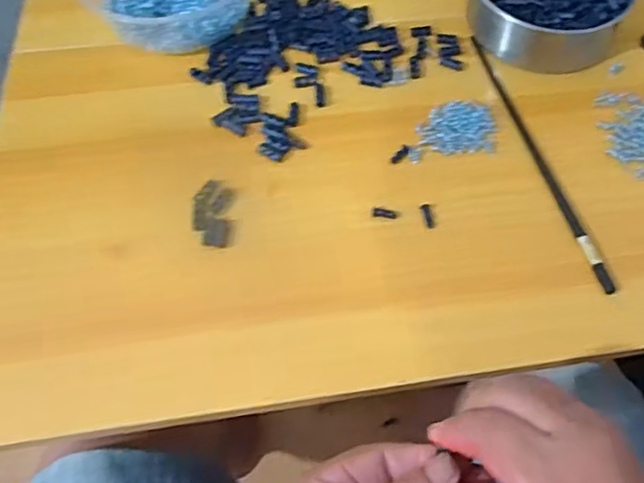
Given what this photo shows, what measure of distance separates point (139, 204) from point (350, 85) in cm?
17.0

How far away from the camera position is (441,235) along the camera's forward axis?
40.6 centimetres

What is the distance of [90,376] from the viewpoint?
0.38m

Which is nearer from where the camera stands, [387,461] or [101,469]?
[387,461]

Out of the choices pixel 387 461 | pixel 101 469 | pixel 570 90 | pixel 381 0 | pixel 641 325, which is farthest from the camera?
pixel 381 0

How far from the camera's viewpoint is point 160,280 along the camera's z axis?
40.3cm

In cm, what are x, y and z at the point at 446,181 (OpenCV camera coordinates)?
(8.6, -4.1, 42.3)

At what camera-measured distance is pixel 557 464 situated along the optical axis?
0.802ft

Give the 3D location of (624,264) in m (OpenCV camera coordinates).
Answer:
(0.194, 0.015, 0.388)

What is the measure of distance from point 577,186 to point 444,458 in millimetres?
214

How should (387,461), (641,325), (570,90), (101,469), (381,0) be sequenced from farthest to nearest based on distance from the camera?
1. (381,0)
2. (570,90)
3. (101,469)
4. (641,325)
5. (387,461)

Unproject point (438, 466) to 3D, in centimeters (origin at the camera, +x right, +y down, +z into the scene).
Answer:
(5.4, 10.1, 29.5)

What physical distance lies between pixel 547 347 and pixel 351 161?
0.18 meters

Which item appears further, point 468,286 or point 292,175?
point 292,175

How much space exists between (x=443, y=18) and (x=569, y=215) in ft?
0.64

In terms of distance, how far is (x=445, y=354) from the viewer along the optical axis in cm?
37.9

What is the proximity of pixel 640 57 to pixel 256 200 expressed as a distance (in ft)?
1.04

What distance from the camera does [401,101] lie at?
1.491 ft

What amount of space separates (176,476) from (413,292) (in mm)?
187

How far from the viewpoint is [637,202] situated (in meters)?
0.40

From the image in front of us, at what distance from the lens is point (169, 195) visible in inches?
16.78

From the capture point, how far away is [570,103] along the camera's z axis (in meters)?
0.45

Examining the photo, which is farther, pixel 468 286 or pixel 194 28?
pixel 194 28
